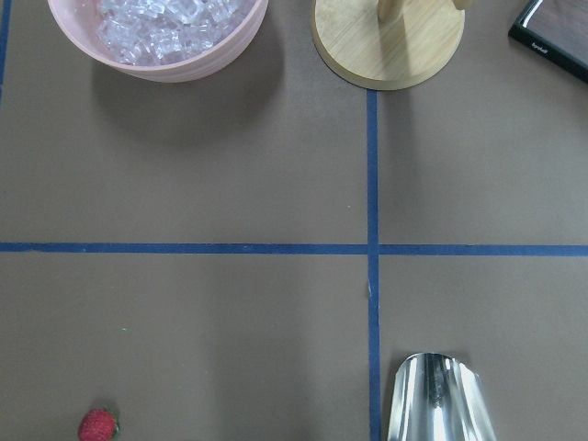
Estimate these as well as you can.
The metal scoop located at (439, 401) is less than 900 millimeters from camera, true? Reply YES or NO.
YES

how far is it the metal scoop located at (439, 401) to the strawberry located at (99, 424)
About 303 millimeters

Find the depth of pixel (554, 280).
About 384 millimeters

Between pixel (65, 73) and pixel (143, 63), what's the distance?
About 122 millimeters

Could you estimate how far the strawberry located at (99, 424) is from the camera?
About 384 millimeters

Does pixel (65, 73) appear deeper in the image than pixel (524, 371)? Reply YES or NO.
YES

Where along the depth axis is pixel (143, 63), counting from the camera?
About 389 millimeters

